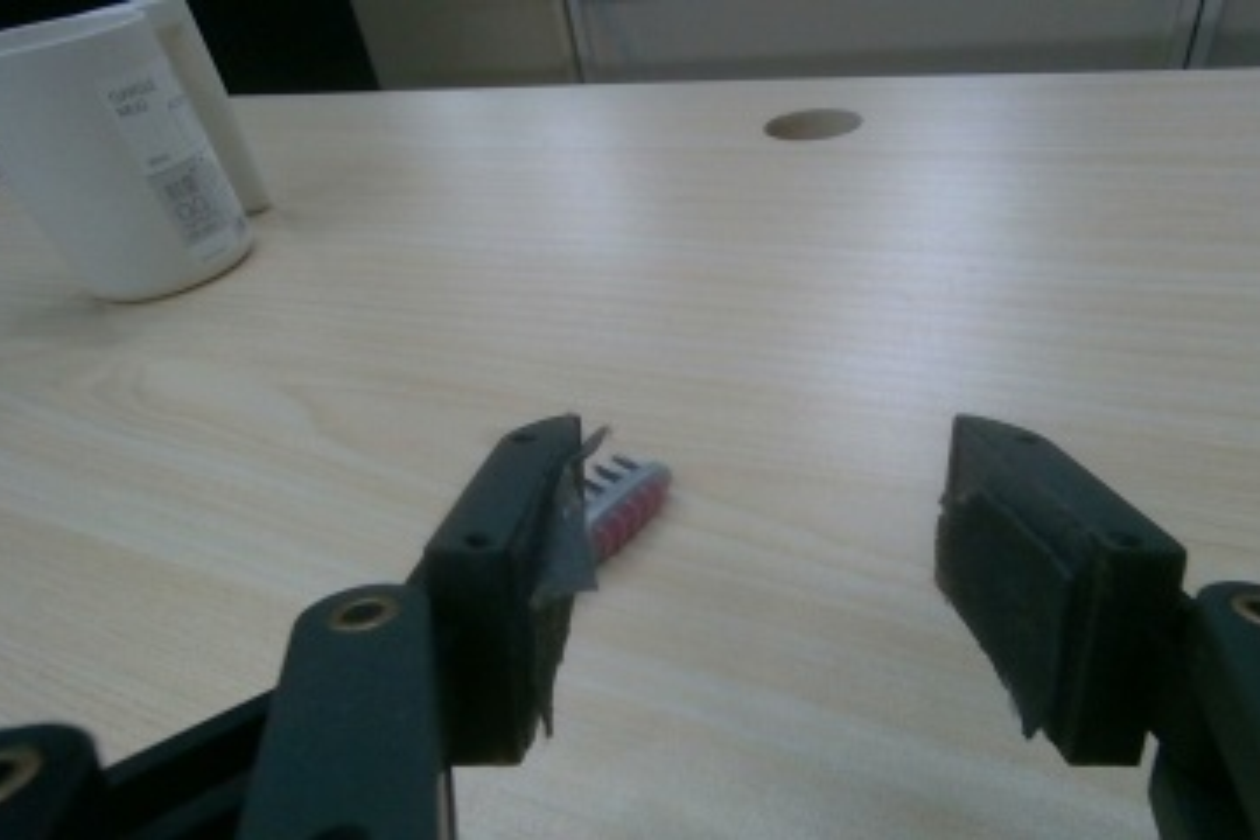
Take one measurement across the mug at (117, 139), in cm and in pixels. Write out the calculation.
Real size ≈ 7.5 cm
Edges: (20, 202), (192, 93)
Size in the image = sqrt((192 - 20)^2 + (202 - 93)^2) = 204 px
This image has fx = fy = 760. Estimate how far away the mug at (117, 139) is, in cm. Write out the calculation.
Distance = focal length * real size / size in the image = 760 * 7.5 / 204 = 27.9 cm
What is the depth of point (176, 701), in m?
0.16
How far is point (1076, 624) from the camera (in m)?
0.07
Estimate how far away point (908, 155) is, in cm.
33.2
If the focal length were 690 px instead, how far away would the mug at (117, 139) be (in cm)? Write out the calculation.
Distance = focal length * real size / size in the image = 690 * 7.5 / 204 = 25.4 cm
